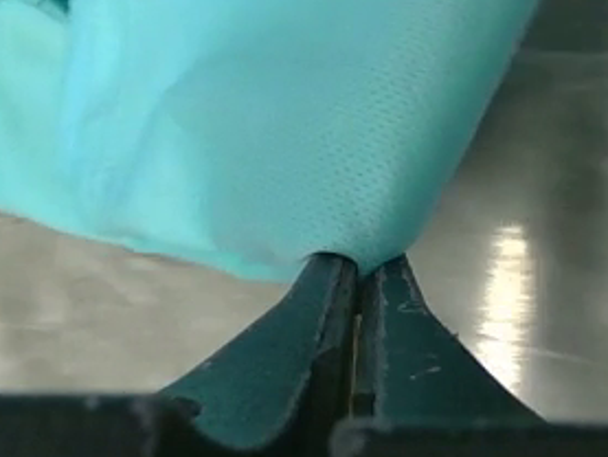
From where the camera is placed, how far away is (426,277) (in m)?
0.234

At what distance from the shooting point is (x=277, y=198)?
149 mm

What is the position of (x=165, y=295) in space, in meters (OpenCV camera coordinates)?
(-0.041, 0.020, 0.270)

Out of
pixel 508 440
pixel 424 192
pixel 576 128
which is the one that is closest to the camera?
pixel 508 440

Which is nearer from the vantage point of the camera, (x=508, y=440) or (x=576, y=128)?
(x=508, y=440)

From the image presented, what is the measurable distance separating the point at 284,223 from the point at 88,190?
0.104 meters

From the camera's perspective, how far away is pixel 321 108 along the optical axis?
14.8 centimetres

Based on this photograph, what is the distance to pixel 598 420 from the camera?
216mm

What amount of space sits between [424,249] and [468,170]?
0.081 feet

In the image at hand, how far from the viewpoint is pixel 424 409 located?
0.258ft

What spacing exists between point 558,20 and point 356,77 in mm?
94

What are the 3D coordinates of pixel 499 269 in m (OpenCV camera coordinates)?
(0.052, 0.011, 0.225)

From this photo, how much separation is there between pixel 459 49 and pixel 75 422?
11.5 cm

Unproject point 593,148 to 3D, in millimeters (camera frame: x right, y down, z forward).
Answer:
(74, -20, 212)

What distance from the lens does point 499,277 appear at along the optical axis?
22.5cm

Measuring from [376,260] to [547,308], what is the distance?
106mm

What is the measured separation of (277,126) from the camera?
0.155 metres

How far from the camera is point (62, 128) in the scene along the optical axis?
25.2cm

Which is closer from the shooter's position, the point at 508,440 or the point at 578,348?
the point at 508,440

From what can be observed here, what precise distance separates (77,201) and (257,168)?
0.109 m

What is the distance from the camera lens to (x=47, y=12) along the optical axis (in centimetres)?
26.3

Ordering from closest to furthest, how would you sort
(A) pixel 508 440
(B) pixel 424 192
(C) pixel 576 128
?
(A) pixel 508 440 → (B) pixel 424 192 → (C) pixel 576 128
